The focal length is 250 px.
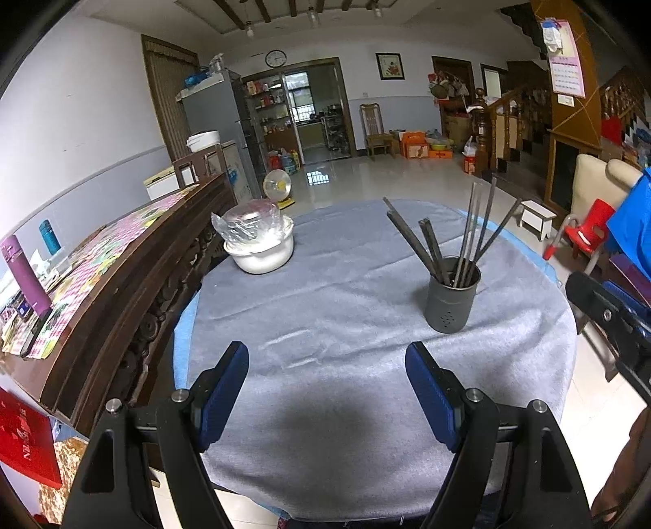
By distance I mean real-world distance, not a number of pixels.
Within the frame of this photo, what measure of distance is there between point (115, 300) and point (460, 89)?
19.196 ft

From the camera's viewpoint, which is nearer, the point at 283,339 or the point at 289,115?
the point at 283,339

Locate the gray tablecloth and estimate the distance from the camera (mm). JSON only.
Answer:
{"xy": [346, 399], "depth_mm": 318}

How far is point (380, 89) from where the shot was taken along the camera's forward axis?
3523mm

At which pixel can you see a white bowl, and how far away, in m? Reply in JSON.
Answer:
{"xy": [265, 252], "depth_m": 0.554}

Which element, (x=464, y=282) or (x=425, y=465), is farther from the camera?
(x=464, y=282)

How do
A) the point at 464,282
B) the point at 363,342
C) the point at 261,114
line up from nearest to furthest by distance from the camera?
1. the point at 464,282
2. the point at 363,342
3. the point at 261,114

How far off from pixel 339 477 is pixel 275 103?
4.964 metres

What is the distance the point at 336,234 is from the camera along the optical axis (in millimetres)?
696

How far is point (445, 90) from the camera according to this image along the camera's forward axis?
339.8cm

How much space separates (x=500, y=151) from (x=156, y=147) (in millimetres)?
3894

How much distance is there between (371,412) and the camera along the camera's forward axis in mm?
297

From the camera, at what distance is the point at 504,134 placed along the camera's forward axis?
215.3 centimetres

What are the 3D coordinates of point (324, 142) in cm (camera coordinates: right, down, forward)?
(-0.2, -278.9, 454.2)

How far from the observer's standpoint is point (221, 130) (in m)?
2.305

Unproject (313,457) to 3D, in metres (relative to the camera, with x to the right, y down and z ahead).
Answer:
(-0.014, 0.223, 0.255)

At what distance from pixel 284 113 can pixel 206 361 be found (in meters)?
4.706

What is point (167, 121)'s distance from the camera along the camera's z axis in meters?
1.833

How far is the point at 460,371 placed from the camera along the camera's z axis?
12.18 inches
